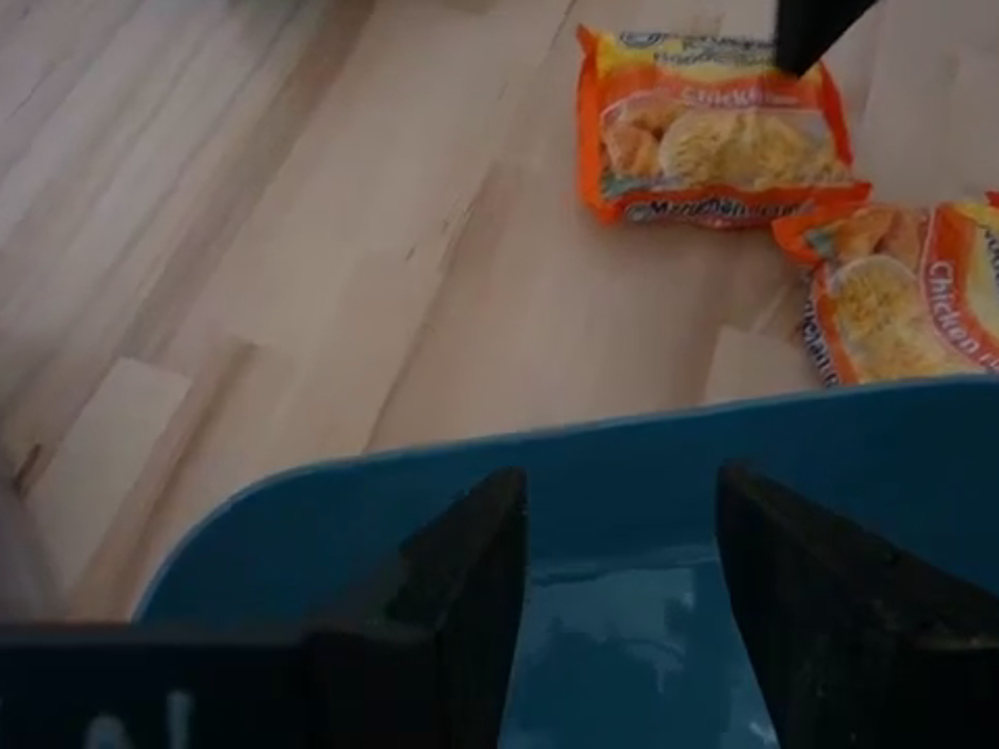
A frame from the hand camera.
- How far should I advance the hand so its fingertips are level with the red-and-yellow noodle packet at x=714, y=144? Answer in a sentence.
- The forward offset of the red-and-yellow noodle packet at x=714, y=144 from the gripper's fingertips along the gripper's axis is 10.0 in.
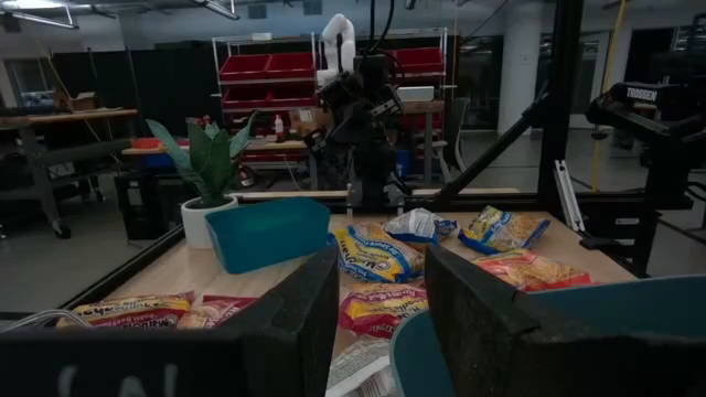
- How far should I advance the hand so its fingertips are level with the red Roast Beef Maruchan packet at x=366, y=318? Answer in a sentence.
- The forward offset of the red Roast Beef Maruchan packet at x=366, y=318 from the gripper's fingertips along the gripper's axis is 7.0 in.
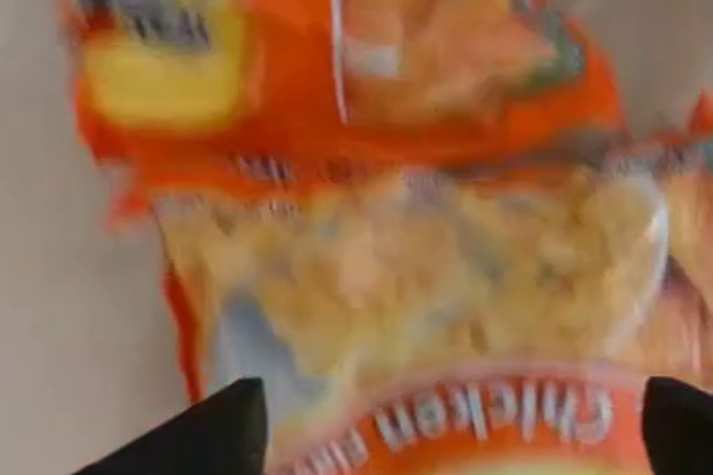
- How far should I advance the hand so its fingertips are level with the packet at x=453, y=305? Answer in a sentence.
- The forward offset of the packet at x=453, y=305 from the gripper's fingertips along the gripper's axis is 0.6 in.
